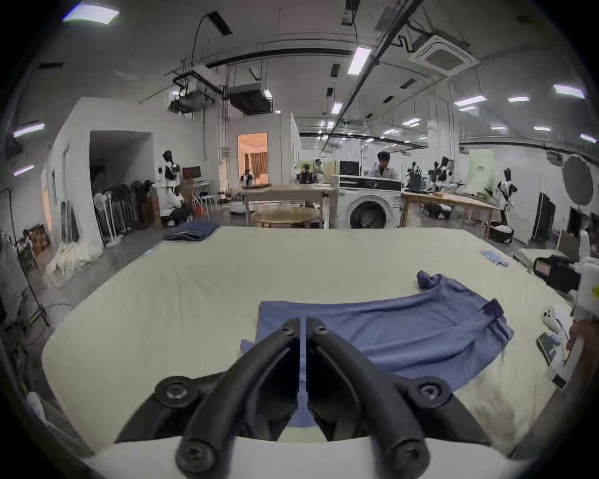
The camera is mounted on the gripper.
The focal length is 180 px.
Question: How far off is the point at <445, 273> from the point at <289, 191>? Use centimeters. Roughly is fine. Leave out the unit.
Answer: 132

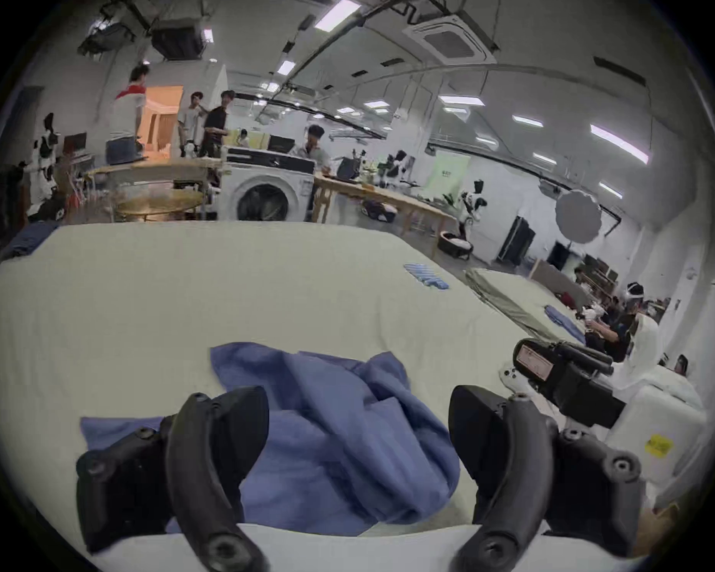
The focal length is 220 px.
Question: How far off is the point at <462, 245> from the point at <214, 383>? Use centimeters. Roughly is fine. Leave out the unit.
Answer: 426

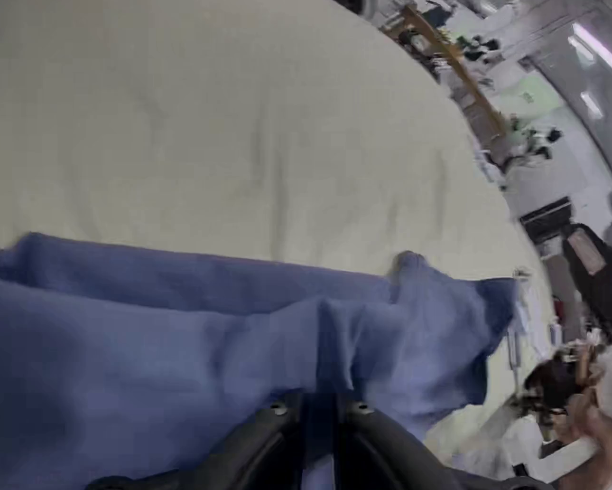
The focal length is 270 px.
Question: How far off is the point at <291, 223> from the point at <211, 99>? Use centimeters. Roughly is fine. Leave out the unit.
Answer: 12

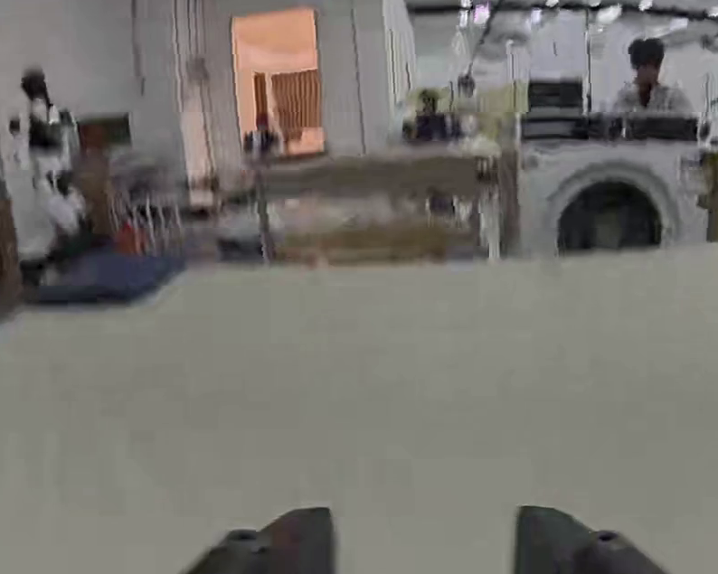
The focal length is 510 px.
Question: How far off is the point at <234, 497> from the point at <465, 510>? Use centimeters. Roughly is fine. Leave out the unit.
Answer: 21

